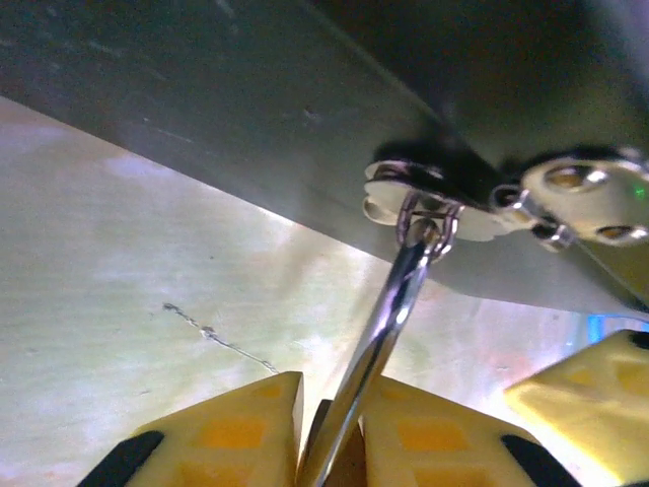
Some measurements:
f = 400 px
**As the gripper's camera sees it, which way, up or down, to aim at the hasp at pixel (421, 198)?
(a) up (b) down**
a

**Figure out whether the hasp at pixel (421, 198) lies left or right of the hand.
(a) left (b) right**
b

